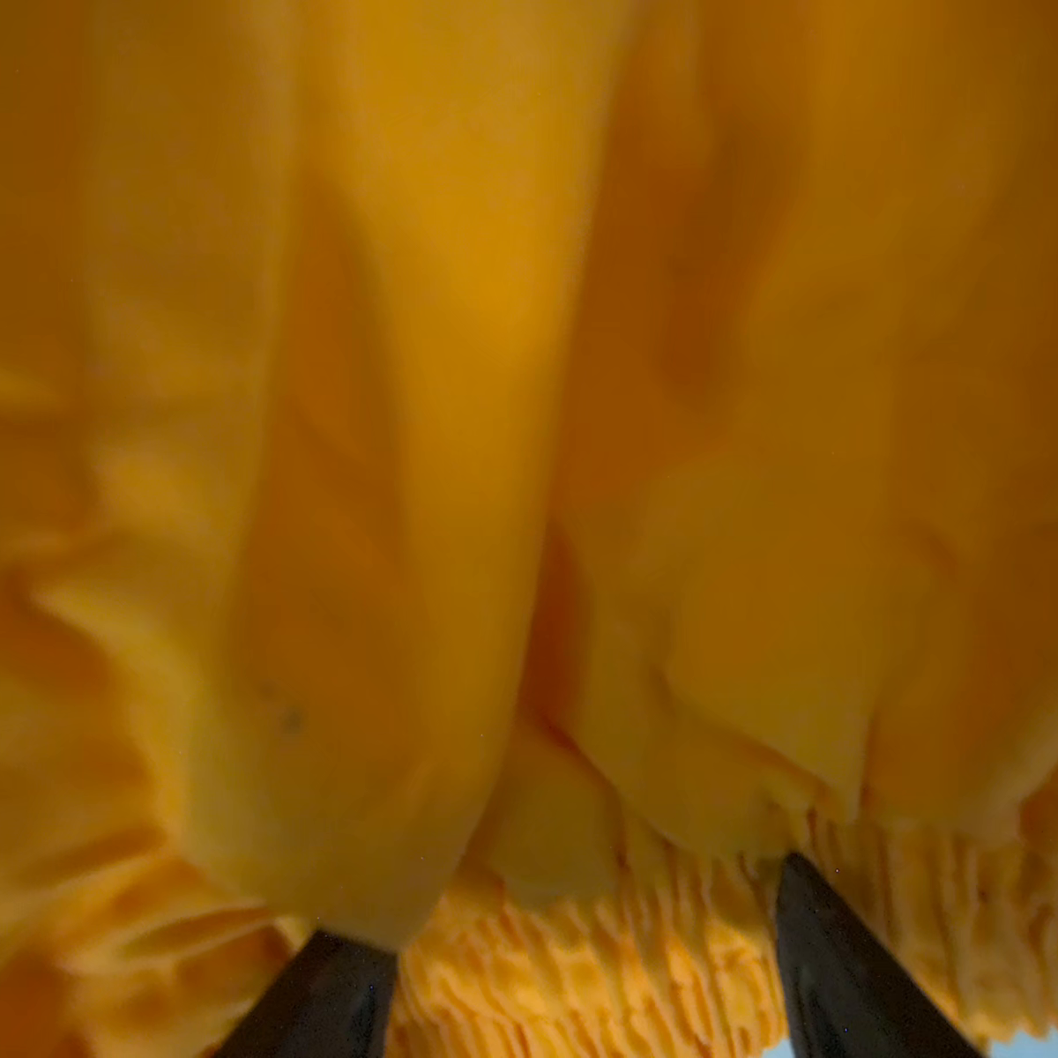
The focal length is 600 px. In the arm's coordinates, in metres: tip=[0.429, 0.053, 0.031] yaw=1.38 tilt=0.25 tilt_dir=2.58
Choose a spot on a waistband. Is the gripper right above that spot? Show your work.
Waistband: pixel (588, 979)
Going straight down, the gripper lands at: (567, 886)
Error right in the image: about 0.003 m
Error up in the image: about -0.017 m
Image right, in the arm's axes = (cos(yaw), sin(yaw)) = (cos(1.38), sin(1.38)) = (0.190, 0.982)
Image up, in the arm's axes = (-sin(yaw), cos(yaw)) = (-0.982, 0.190)
Move = error right * image right + error up * image up = 0.003 * (0.190, 0.982) + (-0.017) * (-0.982, 0.190) = (0.017, 0.000) m
Goal = tip + move = (0.429, 0.053) + (0.017, 0.000) = (0.446, 0.053) m
Length of the move = sqrt(0.017^2 + 0.000^2) = 0.017 m
Lined up (within 0.02 m)? 0.017 < 0.02, so yes
